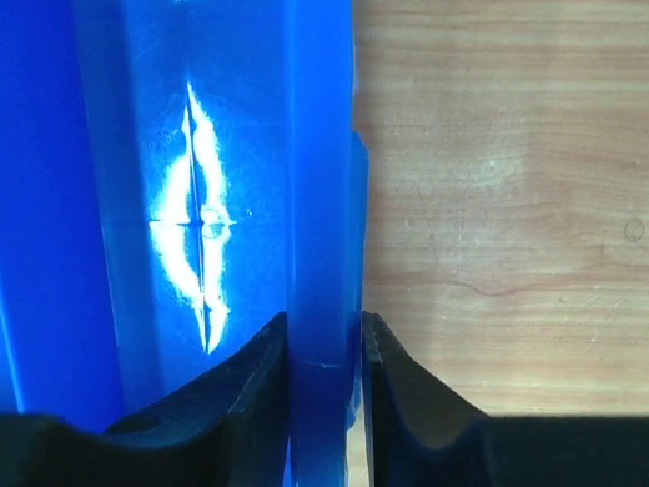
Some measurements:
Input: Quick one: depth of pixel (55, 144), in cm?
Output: approx. 17.7 cm
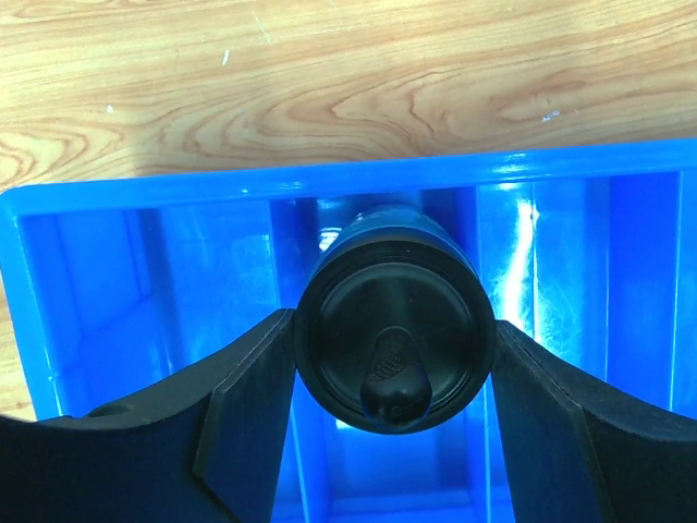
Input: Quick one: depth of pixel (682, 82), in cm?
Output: approx. 22.3 cm
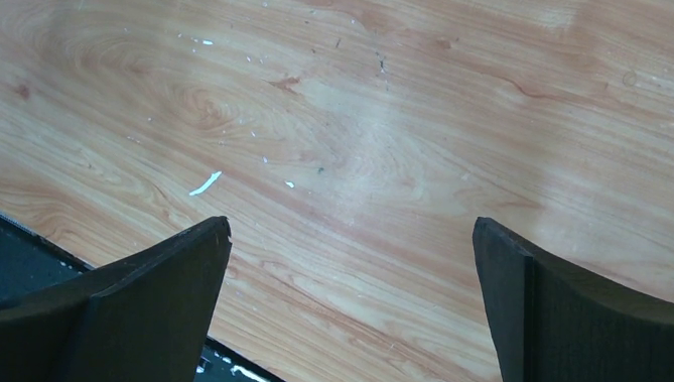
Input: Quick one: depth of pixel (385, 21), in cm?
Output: approx. 27.8 cm
